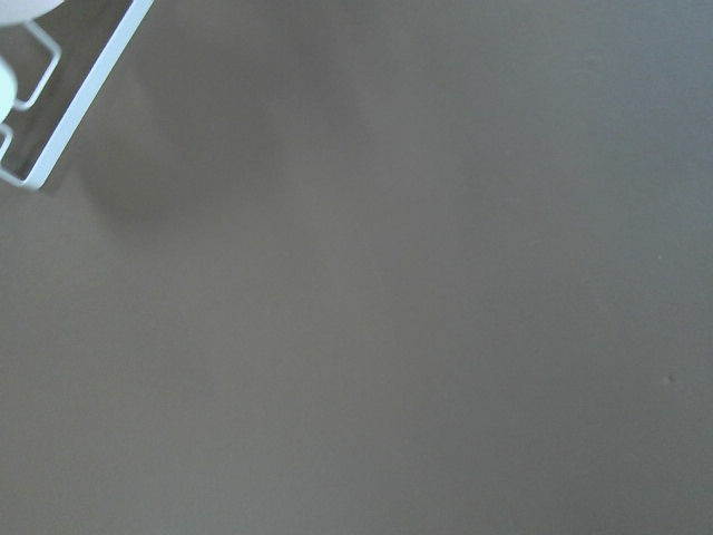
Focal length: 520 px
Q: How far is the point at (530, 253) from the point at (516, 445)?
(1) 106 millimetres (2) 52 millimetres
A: 1
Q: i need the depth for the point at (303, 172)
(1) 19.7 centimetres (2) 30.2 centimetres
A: 2
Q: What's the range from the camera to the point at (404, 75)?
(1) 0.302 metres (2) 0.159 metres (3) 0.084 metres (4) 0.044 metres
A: 1
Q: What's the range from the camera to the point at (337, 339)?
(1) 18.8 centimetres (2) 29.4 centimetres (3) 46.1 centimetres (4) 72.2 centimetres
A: 2
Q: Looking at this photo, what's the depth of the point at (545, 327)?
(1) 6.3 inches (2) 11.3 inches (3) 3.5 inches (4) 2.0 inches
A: 2
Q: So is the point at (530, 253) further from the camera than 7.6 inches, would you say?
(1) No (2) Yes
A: 2
